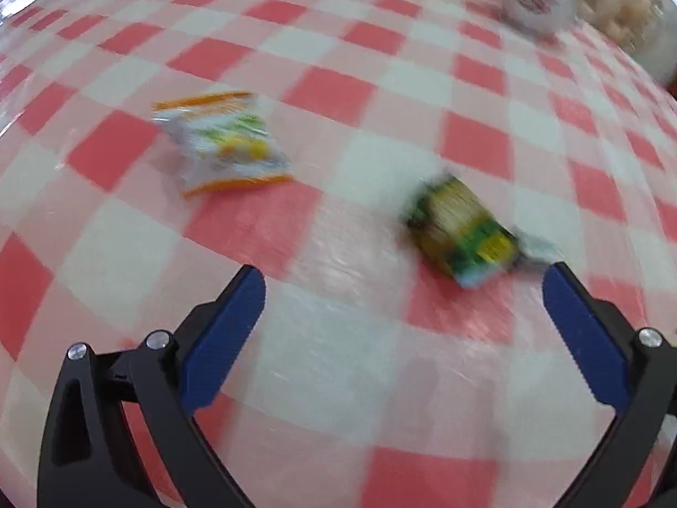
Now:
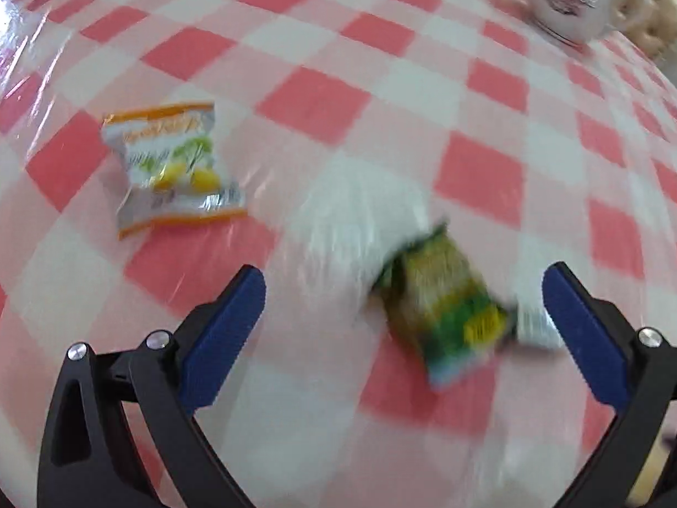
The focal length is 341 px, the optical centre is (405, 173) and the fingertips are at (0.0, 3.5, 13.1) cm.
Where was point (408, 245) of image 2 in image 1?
[430, 188]
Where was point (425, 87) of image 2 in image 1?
[420, 79]
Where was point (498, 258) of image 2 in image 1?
[500, 202]
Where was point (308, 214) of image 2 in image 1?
[343, 177]
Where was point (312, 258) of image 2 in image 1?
[351, 209]
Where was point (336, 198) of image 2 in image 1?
[363, 163]
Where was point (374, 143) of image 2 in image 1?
[386, 122]
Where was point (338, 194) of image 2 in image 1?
[365, 160]
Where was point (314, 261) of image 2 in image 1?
[353, 210]
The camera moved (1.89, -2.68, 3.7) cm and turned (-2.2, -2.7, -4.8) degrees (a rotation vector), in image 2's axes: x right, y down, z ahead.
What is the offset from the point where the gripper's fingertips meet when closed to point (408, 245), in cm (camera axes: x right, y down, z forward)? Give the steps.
Match in image 1: (430, 188)
Lens distortion: small
With the camera's turn undone = (430, 188) rotated by (2.2, 2.7, 4.8) degrees = (445, 178)
Shift in y = 178 − 245 = -67 px
Pixels from centre = 178 − 173 = 5 px
Depth = (focal length × move down − pixels from centre × move ahead) ÷ shift = (341 × (-2.68) − 5 × 3.7) ÷ (-67) = (-913.88 − 18.5) ÷ (-67) = -932.38 ÷ (-67) = 13.9 cm
Right of the camera = (x − centre x) × depth ÷ focal length = (408 − 405) × 13.9 ÷ 341 = 0.1 cm
Down from the camera = (y − centre y) × depth ÷ focal length = (245 − 173) × 13.9 ÷ 341 = 2.9 cm
Offset = (right, down, depth) − fingertips = (0.1, 2.9, 13.9) − (0.0, 3.5, 13.1) = (0.1, -0.6, 0.8) cm
Between the fingers? maybe
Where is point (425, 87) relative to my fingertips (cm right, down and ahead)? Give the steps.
Match in image 1: (420, 79)
Lens distortion: small
With the camera's turn undone = (420, 79) rotated by (2.2, 2.7, 4.8) degrees = (445, 67)
Shift in x = 445 − 425 = 20 px
Pixels from centre = 445 − 405 = 40 px
Depth = (focal length × move right − pixels from centre × move ahead) ÷ shift = (341 × 1.89 − 40 × 3.7) ÷ 20 = (644.49 − 148) ÷ 20 = 496.49 ÷ 20 = 24.8 cm
Right of the camera = (x − centre x) × depth ÷ focal length = (425 − 405) × 24.8 ÷ 341 = 1.5 cm
Down from the camera = (y − centre y) × depth ÷ focal length = (87 − 173) × 24.8 ÷ 341 = -6.3 cm
Offset = (right, down, depth) − fingertips = (1.5, -6.3, 24.8) − (0.0, 3.5, 13.1) = (1.5, -9.8, 11.7) cm
Between the fingers? no
